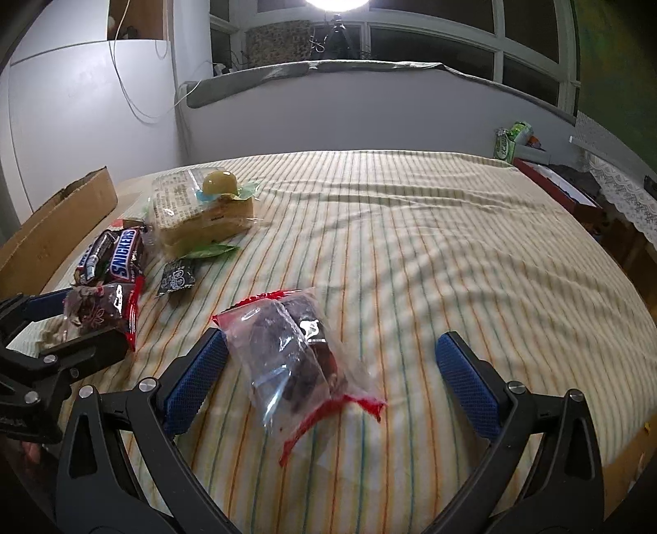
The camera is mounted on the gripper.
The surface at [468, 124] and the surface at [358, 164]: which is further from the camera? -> surface at [468, 124]
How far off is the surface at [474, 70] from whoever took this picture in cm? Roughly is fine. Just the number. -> 104
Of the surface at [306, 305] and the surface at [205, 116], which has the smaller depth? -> surface at [306, 305]
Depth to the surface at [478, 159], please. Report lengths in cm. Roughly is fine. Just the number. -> 32
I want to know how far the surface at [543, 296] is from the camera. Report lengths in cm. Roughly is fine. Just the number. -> 12
